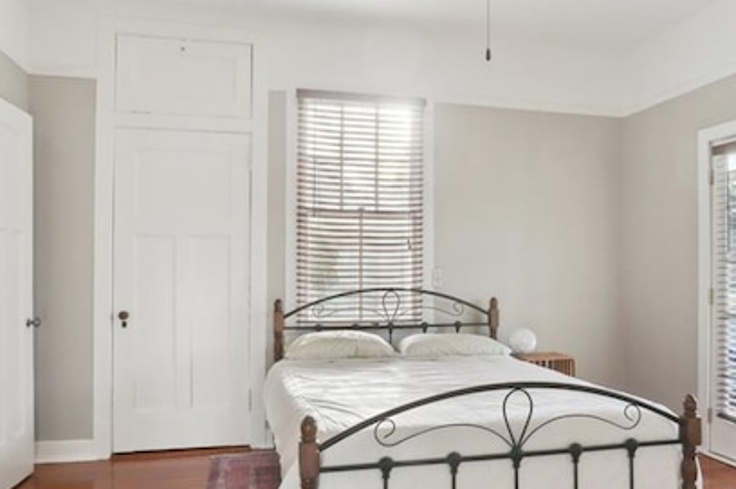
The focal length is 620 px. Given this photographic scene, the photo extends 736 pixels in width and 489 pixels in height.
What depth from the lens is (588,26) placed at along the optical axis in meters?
4.52

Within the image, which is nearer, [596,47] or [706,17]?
[706,17]

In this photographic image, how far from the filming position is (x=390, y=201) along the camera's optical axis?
4619mm

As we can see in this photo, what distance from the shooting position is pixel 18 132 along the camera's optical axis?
3.80 m

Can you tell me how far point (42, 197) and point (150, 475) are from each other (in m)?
1.92

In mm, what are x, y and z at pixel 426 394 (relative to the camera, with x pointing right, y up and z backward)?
(282, -714, -2882)

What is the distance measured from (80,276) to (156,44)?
1.64 metres

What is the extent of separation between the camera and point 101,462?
402 cm

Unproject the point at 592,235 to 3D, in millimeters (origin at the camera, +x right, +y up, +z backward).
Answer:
(1850, 72, -4976)

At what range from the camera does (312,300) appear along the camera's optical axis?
4465mm

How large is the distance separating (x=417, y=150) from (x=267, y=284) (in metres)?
1.49

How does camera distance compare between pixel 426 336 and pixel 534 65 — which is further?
pixel 534 65

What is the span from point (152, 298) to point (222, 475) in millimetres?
1312

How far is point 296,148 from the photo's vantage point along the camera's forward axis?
450cm

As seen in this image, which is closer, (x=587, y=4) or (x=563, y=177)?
(x=587, y=4)

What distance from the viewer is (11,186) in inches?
145

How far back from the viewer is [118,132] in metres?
4.29

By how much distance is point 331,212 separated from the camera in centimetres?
454

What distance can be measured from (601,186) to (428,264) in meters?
1.64

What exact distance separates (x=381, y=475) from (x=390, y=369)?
1481 millimetres

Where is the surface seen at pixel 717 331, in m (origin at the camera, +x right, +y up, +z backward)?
(2.33, -0.58, -3.94)
